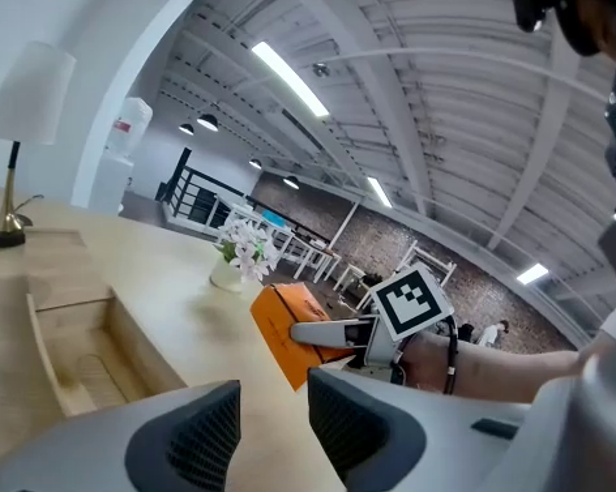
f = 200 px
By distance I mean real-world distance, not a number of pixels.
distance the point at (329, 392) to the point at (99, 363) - 28.0 cm
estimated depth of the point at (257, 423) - 21.0 cm
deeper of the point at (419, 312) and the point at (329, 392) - the point at (419, 312)
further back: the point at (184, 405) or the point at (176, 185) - the point at (176, 185)
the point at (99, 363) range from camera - 13.1 cm
